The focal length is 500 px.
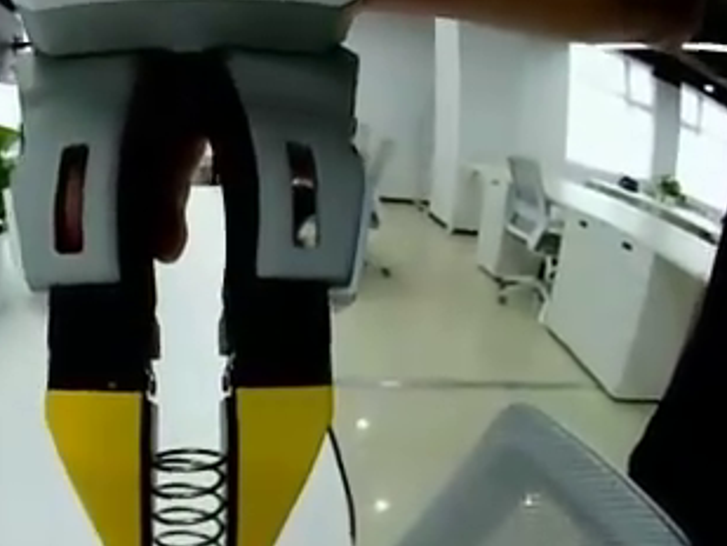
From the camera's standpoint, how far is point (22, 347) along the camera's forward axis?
0.527 metres

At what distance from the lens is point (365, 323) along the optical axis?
8.633 ft

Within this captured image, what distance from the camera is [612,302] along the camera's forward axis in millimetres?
2228

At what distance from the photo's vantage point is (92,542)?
0.277 metres

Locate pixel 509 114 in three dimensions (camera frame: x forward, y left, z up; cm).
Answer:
(477.9, -156.7, 161.6)

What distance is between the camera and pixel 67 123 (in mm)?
95

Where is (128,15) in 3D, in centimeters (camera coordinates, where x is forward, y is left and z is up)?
(8.9, 4.5, 5.9)

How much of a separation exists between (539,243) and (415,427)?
1.606 m

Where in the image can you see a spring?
(189, 514)

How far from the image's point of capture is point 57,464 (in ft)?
1.130

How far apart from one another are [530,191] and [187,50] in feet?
10.161

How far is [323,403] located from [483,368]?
2334 millimetres

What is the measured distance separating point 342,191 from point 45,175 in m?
0.066

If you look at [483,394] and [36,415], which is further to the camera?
[483,394]

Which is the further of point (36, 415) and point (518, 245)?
point (518, 245)

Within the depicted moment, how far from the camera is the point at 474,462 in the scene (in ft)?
0.901

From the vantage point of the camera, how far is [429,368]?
2.253m

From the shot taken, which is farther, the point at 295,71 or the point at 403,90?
the point at 403,90
